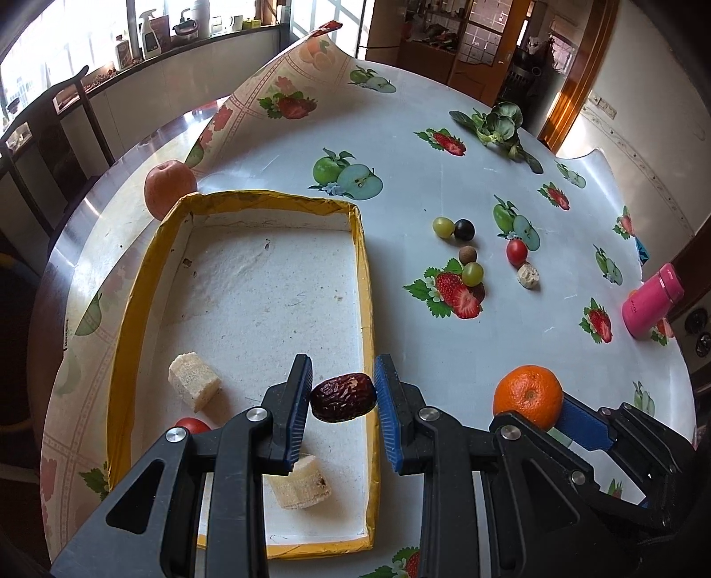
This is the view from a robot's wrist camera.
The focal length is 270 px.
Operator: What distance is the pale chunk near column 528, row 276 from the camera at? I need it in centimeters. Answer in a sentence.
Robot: The camera is separated from the pale chunk near column 528, row 276 by 28.0 cm.
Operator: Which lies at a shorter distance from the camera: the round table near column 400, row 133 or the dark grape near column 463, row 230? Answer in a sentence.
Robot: Of the round table near column 400, row 133 and the dark grape near column 463, row 230, the one in front from the camera's view is the dark grape.
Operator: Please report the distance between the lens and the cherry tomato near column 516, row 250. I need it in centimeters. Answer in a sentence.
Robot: Measured from the camera, the cherry tomato near column 516, row 250 is 28.9 cm away.
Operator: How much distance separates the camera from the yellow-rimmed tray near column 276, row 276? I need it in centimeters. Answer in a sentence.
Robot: From the lens, the yellow-rimmed tray near column 276, row 276 is about 25.3 cm away.
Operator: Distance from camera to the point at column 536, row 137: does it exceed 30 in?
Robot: yes
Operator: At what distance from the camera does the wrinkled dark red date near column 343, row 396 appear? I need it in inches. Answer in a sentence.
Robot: The wrinkled dark red date near column 343, row 396 sits 4.3 in from the camera.
